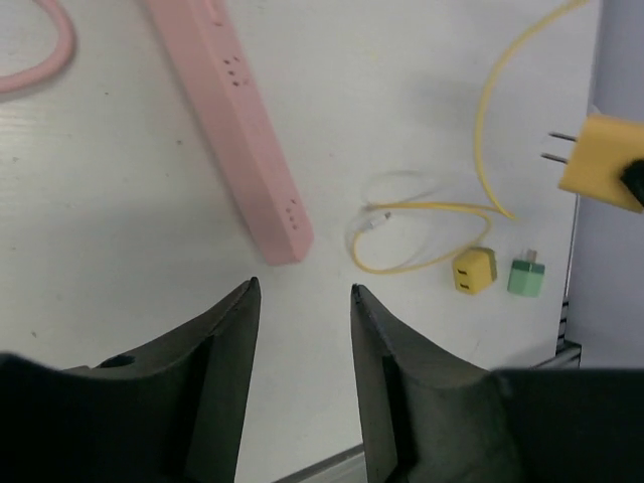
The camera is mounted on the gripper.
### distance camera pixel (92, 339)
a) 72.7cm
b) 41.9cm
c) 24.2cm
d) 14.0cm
c

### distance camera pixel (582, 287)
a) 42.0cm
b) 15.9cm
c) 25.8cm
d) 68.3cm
d

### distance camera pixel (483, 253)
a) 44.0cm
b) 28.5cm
a

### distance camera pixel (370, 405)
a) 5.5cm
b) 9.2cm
b

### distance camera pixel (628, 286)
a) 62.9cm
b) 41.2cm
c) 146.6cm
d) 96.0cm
a

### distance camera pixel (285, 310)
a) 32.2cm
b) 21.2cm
a

